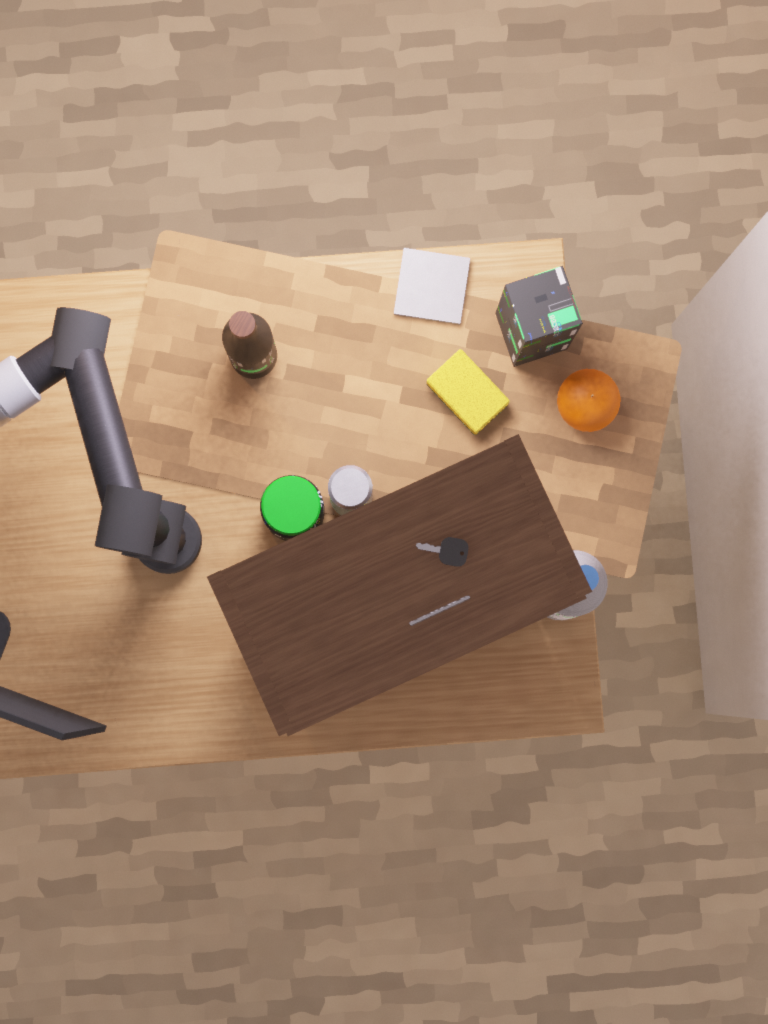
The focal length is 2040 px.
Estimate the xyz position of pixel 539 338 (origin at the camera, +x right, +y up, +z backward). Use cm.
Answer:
(18.2, 20.3, -239.2)

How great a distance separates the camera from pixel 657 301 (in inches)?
134.13

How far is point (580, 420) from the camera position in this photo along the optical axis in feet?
8.24

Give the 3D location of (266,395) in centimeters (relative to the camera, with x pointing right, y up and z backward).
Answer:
(-14.8, 14.7, -257.1)

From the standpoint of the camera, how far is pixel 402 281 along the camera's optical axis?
2574 millimetres

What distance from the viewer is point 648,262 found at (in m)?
3.41

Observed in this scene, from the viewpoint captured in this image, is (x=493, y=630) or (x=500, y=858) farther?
(x=500, y=858)

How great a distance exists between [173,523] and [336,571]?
0.50 metres

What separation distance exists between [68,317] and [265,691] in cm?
63.7

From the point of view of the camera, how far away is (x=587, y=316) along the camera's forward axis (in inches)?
134.02

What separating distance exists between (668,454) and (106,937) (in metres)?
1.21

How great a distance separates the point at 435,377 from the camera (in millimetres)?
2544

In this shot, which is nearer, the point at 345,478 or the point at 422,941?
the point at 345,478

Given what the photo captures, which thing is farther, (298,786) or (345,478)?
(298,786)

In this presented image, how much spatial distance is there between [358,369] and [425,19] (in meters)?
1.09

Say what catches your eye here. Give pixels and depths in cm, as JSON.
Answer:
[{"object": "box", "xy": [538, 316], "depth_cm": 238.8}, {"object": "tile", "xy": [431, 286], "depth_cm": 257.4}]

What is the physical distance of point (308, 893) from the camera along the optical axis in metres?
3.32

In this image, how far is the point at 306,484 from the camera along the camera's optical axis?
246.8 cm
